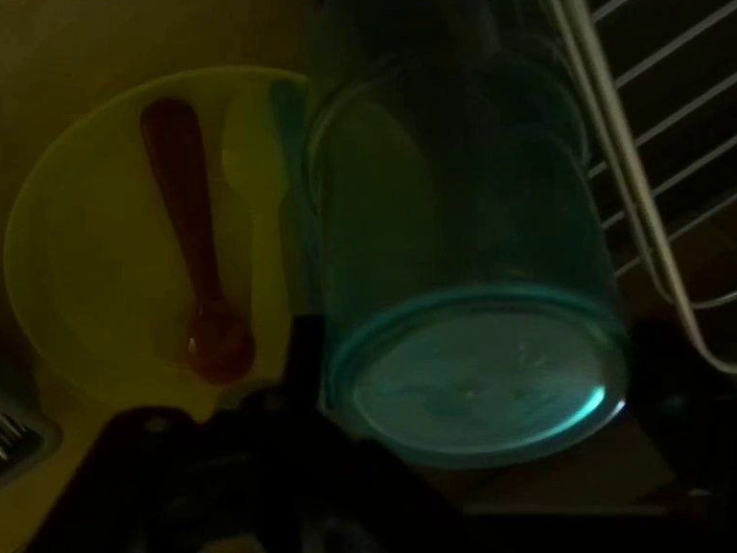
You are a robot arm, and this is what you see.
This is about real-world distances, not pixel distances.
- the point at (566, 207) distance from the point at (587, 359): 3.3 cm
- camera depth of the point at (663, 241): 22.0 cm
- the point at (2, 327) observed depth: 31.2 cm
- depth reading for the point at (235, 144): 28.4 cm
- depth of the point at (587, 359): 14.5 cm
